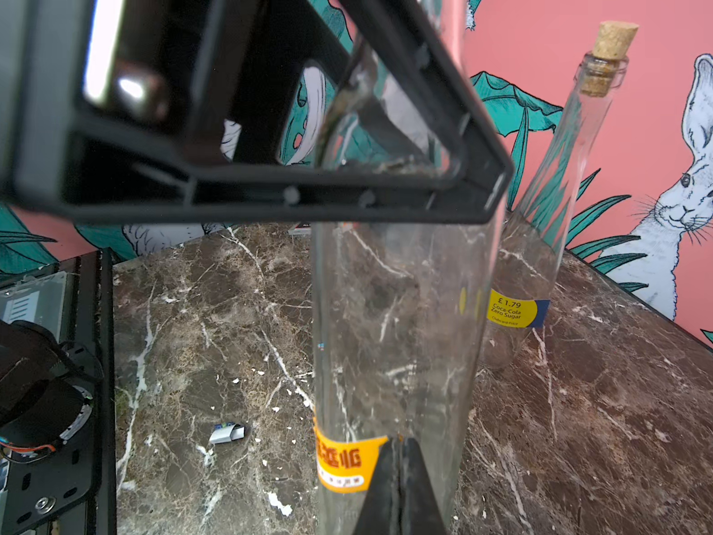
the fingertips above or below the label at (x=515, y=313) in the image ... Below
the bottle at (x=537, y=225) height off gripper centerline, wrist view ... 0.6 cm up
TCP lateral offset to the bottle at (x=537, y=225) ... 12.5 cm right
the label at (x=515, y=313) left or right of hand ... Right
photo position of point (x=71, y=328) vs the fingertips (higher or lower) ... Higher
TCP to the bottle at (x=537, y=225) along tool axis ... 20.3 cm
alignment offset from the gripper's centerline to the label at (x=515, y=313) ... 12.4 cm right, 8.5 cm down
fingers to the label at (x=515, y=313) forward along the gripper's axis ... 20.9 cm
